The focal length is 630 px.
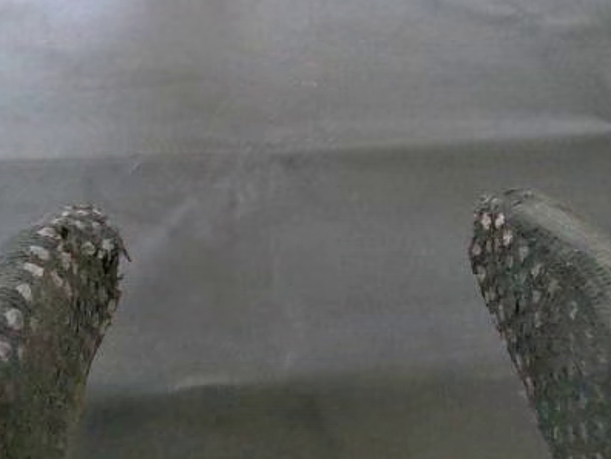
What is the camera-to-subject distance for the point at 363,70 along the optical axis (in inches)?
14.99

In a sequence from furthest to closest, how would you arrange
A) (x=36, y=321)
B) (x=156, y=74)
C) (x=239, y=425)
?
(x=156, y=74) > (x=239, y=425) > (x=36, y=321)

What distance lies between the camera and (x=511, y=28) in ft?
1.41

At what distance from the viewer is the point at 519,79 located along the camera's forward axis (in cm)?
38.9

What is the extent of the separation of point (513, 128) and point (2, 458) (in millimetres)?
338

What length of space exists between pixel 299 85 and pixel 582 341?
0.31m

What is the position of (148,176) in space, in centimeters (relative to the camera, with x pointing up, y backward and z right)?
(2.6, -29.9, -7.7)

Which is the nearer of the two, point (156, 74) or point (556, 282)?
point (556, 282)

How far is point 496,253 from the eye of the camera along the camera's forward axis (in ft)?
0.32

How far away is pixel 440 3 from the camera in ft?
1.46

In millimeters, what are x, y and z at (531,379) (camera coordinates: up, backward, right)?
(-20, -88, 30)

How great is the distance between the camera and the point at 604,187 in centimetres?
33.1

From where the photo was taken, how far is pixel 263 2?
42.6cm

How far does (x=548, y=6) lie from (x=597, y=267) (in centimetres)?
43.2

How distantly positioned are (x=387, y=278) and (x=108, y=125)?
0.543ft

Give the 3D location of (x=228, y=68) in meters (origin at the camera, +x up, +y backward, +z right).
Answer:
(0.096, -0.368, -0.046)

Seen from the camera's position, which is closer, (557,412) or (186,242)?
(557,412)

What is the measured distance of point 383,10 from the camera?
0.43 m

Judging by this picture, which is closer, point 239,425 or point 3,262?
point 3,262

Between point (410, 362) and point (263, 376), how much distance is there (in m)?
0.06

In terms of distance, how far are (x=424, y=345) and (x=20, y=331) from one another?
0.21 metres

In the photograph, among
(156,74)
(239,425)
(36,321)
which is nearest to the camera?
(36,321)

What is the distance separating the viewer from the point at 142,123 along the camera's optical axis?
1.068ft
